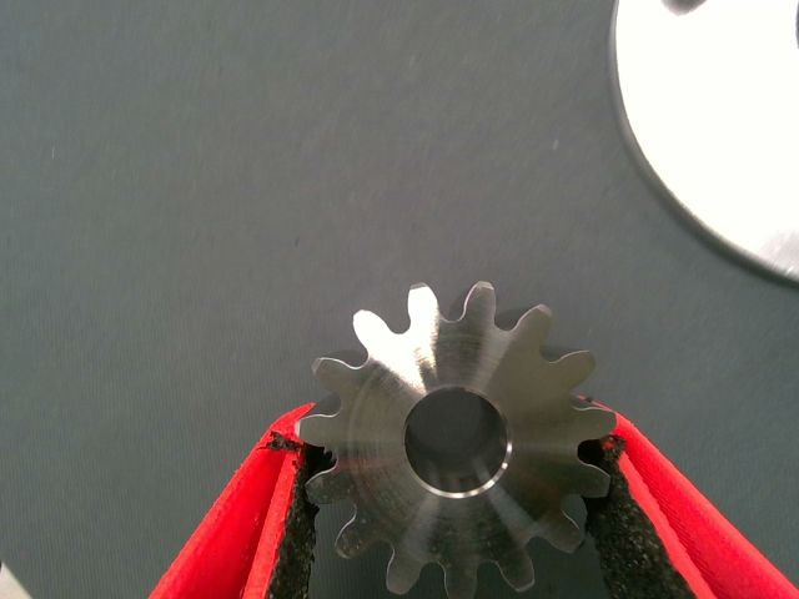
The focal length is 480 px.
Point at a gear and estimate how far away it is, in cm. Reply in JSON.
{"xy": [472, 514], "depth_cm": 7.2}
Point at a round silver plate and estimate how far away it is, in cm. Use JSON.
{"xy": [705, 69], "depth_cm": 12.5}
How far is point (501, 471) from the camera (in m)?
0.073
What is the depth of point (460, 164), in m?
0.141
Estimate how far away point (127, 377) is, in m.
0.154
